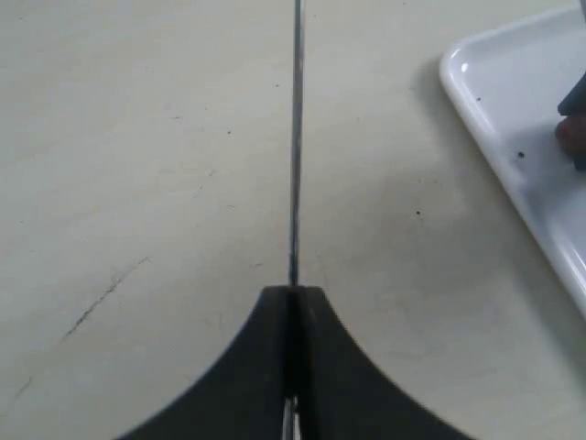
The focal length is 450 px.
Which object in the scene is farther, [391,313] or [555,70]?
[555,70]

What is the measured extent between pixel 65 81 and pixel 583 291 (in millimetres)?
394

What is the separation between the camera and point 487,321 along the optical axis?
238 mm

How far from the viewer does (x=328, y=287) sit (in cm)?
25.9

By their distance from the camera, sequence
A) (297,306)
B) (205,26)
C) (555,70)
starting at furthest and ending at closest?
(205,26)
(555,70)
(297,306)

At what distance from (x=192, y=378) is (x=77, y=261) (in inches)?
4.40

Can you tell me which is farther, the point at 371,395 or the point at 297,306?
the point at 297,306

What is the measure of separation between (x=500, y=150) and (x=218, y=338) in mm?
202

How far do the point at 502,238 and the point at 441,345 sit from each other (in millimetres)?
71

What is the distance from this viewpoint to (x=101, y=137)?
1.120 feet

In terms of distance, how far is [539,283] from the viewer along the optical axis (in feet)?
0.80

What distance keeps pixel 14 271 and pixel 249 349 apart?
0.905ft

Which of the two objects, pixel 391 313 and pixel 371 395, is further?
pixel 391 313

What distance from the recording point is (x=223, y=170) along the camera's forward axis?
0.31 meters

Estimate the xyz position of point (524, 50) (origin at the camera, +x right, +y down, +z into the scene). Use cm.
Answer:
(16.1, -10.2, 31.5)

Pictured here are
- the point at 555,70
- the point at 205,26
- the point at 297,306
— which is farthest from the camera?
the point at 205,26

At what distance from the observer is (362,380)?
0.246 ft

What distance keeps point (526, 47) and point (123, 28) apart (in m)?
0.32

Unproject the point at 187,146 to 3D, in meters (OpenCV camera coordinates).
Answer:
(-0.075, -0.038, 0.324)

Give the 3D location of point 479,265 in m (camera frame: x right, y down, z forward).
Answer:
(0.104, 0.037, 0.252)

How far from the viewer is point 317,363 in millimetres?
80

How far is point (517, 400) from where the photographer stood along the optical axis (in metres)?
0.22

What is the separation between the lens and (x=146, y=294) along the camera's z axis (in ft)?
0.90
